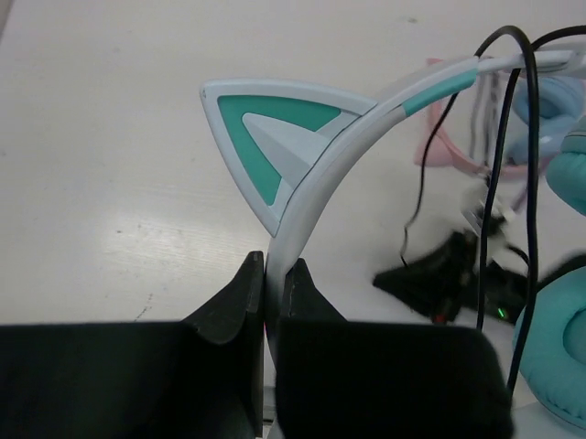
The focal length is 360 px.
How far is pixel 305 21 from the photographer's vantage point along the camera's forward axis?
1.748ft

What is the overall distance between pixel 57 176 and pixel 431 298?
1.604 ft

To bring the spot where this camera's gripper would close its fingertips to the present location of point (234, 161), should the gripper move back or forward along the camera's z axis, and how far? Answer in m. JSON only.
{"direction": "back", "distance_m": 0.035}

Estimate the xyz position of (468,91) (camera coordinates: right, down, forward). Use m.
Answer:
(0.262, -0.197, 0.532)

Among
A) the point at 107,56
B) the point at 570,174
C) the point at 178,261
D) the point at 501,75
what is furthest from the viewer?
the point at 501,75

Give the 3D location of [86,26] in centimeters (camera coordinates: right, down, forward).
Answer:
(-29.1, -27.8, 50.1)

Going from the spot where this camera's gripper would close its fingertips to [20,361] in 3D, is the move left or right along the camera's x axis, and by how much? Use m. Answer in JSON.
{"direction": "left", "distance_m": 0.019}

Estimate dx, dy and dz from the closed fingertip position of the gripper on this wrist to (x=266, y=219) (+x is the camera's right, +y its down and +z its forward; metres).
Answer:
(-0.003, -0.018, -0.031)

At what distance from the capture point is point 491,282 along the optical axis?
0.38 meters

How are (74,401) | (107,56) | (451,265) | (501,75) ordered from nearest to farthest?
1. (74,401)
2. (451,265)
3. (107,56)
4. (501,75)

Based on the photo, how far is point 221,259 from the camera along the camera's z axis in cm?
45.9

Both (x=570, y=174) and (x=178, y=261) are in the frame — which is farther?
(x=178, y=261)

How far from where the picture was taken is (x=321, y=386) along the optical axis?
0.103 feet

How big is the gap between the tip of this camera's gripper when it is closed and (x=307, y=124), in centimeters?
6.2

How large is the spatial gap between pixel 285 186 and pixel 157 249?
38.1 cm

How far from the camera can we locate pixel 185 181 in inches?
18.62

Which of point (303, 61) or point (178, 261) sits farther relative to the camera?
point (303, 61)

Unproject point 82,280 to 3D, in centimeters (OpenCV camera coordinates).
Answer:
(-25.9, 7.1, 43.9)

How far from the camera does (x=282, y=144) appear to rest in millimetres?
111

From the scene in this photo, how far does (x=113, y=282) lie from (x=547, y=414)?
1.440 ft

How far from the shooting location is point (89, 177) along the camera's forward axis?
1.517 ft

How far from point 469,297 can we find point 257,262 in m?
0.32

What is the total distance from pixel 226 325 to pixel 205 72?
1.636ft

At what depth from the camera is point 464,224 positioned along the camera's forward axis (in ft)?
1.62

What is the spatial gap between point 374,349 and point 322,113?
0.09 m

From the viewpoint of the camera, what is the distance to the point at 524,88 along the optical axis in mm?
497

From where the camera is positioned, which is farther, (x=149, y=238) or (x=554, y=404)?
(x=149, y=238)
